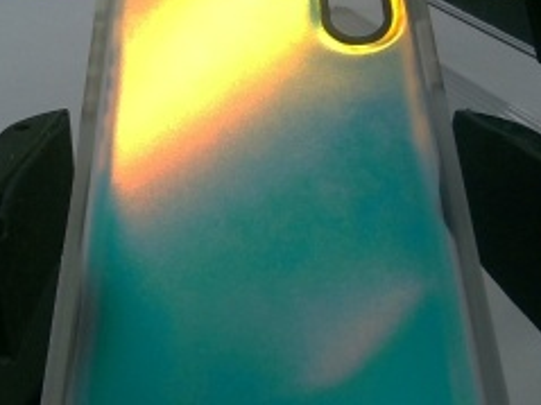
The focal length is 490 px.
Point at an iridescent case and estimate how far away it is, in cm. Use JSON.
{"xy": [270, 283], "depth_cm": 7.9}
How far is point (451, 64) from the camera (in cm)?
39.4
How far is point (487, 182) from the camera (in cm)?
8.3
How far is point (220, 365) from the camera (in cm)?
7.6
